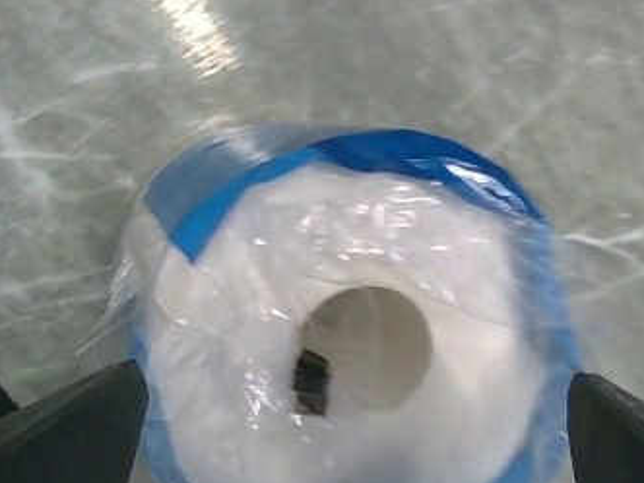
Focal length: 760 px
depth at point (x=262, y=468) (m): 0.17
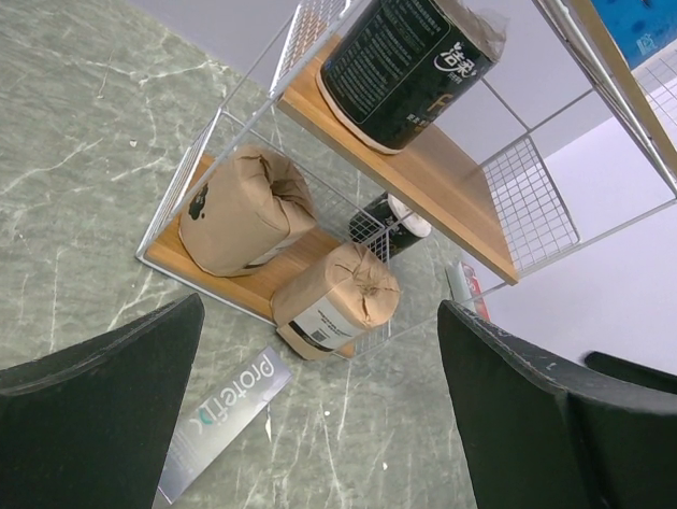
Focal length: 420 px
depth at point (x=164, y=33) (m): 0.64
